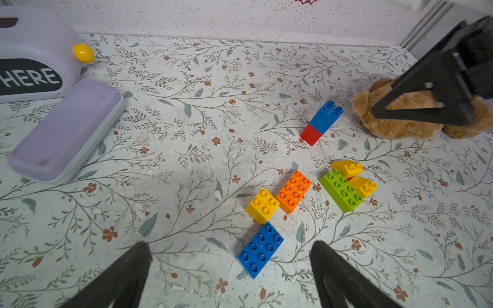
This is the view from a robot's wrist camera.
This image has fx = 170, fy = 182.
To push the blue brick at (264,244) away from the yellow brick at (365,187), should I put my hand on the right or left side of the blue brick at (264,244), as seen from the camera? Right.
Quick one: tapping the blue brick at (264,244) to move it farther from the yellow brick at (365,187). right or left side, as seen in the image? Right.
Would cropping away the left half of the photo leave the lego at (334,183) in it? Yes.
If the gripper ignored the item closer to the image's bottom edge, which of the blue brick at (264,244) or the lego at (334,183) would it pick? The lego.
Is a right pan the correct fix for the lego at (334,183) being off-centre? Yes.
